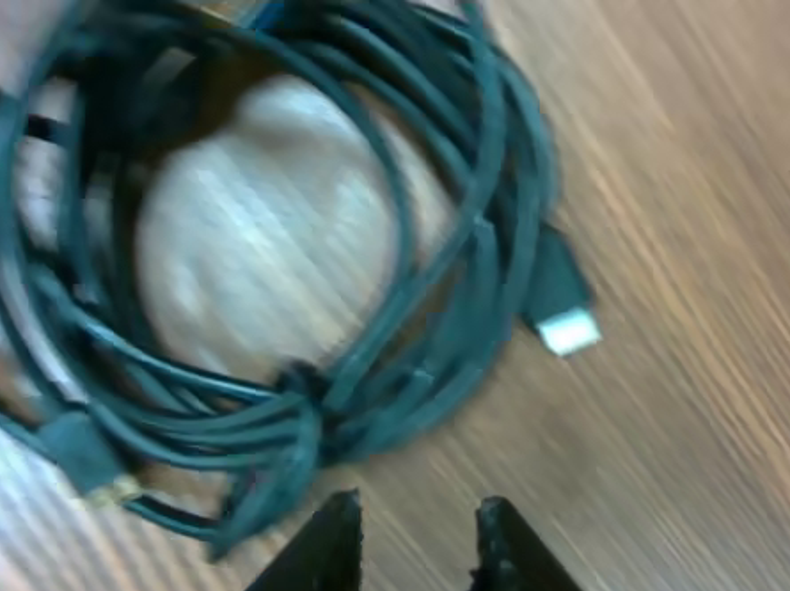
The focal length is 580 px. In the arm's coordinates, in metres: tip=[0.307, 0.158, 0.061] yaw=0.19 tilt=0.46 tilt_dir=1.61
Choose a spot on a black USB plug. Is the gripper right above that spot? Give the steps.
Black USB plug: at (558, 316)
Going straight down, the gripper lands at: (406, 445)
Offset right in the picture ≈ 0.042 m
Offset up in the picture ≈ 0.036 m
Picture right, in the arm's axes = (cos(yaw), sin(yaw)) = (cos(0.19), sin(0.19)) = (0.982, 0.189)
Picture up, in the arm's axes = (-sin(yaw), cos(yaw)) = (-0.189, 0.982)
Move = offset right × picture right + offset up × picture up = 0.042 × (0.982, 0.189) + 0.036 × (-0.189, 0.982) = (0.034, 0.043) m
Target = tip + move = (0.307, 0.158) + (0.034, 0.043) = (0.341, 0.201) m
Length of the move = √(0.034² + 0.043²) = 0.055 m
Lined up (within 0.02 m)? 0.055 ≥ 0.02, so no
